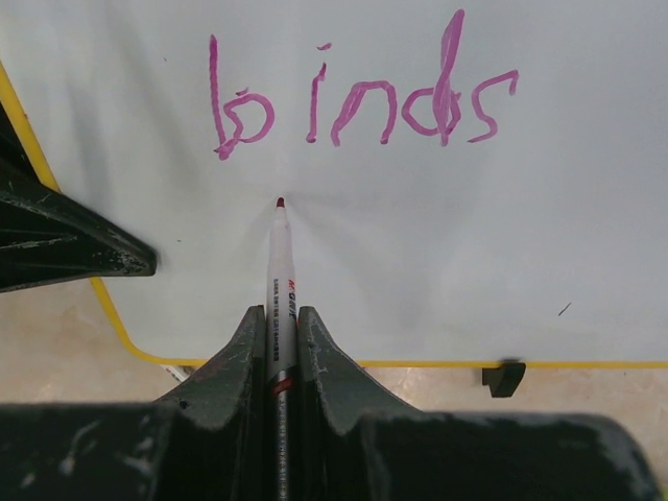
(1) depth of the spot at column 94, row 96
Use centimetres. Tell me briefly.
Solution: 15.5 cm or so.
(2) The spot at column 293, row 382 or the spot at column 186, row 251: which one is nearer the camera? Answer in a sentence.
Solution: The spot at column 293, row 382 is nearer the lens.
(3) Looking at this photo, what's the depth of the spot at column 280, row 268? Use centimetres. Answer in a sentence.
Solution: The depth is 15.4 cm.
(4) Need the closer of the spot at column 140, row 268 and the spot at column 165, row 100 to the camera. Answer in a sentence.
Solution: It looks like the spot at column 165, row 100 is nearer.
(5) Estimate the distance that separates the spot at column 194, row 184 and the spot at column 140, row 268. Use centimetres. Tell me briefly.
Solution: About 5.2 cm apart.
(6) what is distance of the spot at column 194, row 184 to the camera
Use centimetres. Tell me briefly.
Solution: 18.2 cm from the camera.
